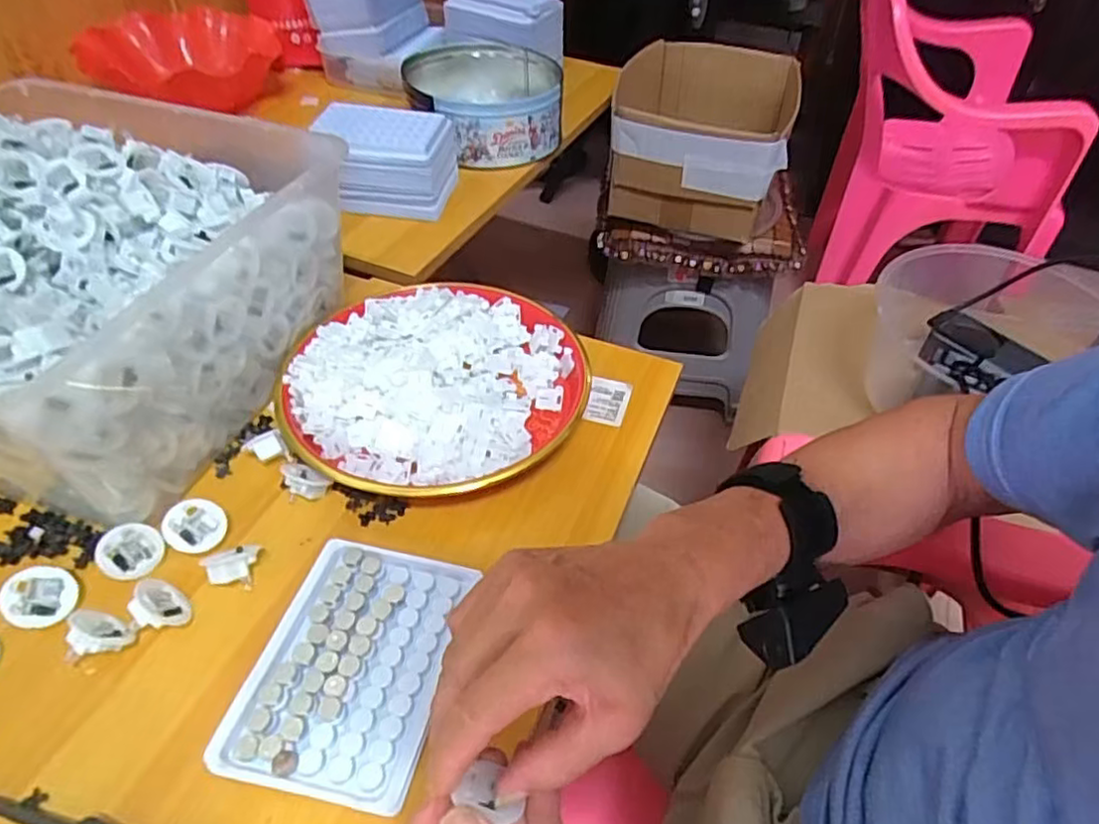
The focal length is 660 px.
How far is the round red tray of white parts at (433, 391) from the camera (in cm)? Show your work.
Edge pixels: (275, 389), (591, 389)
True span ≈ 24.1 cm
Span in the image = 591 - 275 = 316 px
Distance = focal length * true span / span in the image = 660 * 24.1 / 316 = 50.3 cm
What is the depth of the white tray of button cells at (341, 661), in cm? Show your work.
Edge pixels: (382, 548), (299, 796)
True span ≈ 14.0 cm
Span in the image = sqrt((382 - 299)^2 + (796 - 548)^2) = 262 px
Distance = focal length * true span / span in the image = 660 * 14.0 / 262 = 35.3 cm
